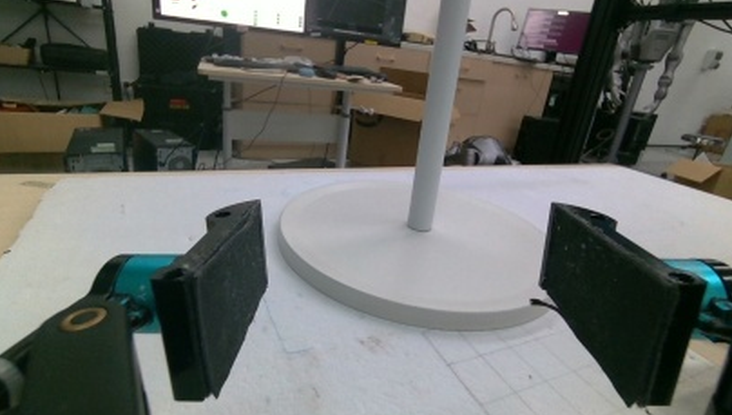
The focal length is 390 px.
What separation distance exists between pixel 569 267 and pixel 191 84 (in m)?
2.82

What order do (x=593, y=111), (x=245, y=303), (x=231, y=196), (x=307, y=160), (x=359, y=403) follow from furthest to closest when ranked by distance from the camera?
(x=307, y=160)
(x=593, y=111)
(x=231, y=196)
(x=359, y=403)
(x=245, y=303)

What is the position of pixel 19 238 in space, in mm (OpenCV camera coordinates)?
(-217, 19, 244)

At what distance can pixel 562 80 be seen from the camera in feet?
11.28

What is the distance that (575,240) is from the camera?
9.2 centimetres

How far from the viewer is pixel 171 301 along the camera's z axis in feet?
0.21

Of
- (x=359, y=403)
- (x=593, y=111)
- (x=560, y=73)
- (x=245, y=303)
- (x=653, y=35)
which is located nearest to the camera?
(x=245, y=303)

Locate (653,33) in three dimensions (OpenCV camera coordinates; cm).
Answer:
(211.5, -128.2, 286.9)

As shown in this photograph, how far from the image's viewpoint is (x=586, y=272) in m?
0.09

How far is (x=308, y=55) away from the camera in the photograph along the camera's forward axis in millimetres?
2405

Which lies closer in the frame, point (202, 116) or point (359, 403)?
point (359, 403)

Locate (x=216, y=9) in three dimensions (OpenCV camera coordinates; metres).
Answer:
(-0.580, -0.767, 1.517)

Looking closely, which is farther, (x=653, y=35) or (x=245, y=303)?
(x=653, y=35)

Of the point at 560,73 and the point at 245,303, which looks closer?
the point at 245,303

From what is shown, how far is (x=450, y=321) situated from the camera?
0.21 metres

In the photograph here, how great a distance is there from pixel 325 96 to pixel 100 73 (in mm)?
1550

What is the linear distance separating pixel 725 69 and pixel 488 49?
3.12 m

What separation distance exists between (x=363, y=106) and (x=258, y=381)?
2.17 meters

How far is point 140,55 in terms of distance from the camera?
2.53 metres

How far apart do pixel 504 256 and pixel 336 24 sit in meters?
1.55

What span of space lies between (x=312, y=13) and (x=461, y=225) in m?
1.49

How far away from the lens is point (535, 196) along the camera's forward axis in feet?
1.48

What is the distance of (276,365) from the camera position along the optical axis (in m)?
0.17
